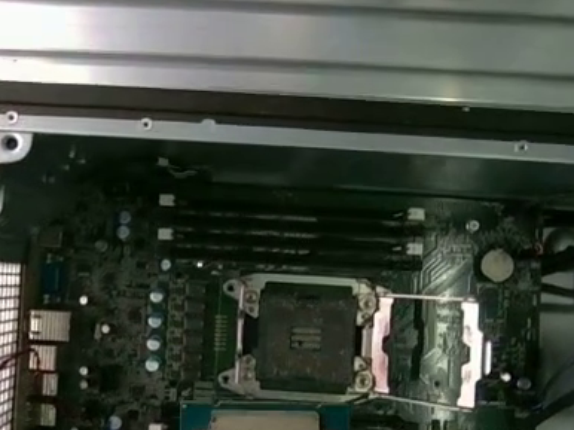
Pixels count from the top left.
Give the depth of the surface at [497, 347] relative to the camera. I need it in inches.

Approx. 14.5 in.

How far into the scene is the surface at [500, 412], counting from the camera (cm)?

Approx. 36.5 cm.

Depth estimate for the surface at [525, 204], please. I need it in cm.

Approx. 37.8 cm.

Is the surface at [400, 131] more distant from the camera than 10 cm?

Yes.

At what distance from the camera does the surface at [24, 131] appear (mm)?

Approx. 211 mm.

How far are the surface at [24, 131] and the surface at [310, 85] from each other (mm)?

Approx. 226 mm.

